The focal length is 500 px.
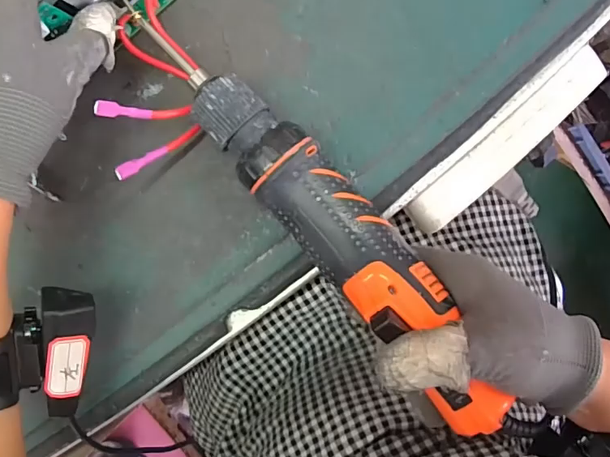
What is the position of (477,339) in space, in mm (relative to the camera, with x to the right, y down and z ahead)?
(76, 48, 206)

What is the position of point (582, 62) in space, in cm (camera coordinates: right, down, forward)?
(19.6, -11.0, 29.4)

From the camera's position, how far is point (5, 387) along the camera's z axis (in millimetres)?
198

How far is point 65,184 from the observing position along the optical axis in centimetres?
28.1

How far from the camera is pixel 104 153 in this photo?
0.914 feet

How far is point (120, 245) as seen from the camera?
280 mm

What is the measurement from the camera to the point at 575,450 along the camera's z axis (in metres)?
0.255

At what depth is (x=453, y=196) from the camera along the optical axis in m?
0.311

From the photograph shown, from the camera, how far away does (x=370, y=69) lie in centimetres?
26.0

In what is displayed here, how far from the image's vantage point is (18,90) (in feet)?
0.603

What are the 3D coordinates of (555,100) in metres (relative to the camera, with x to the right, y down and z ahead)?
(0.171, -0.082, 0.297)

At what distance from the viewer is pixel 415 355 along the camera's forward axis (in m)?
0.204
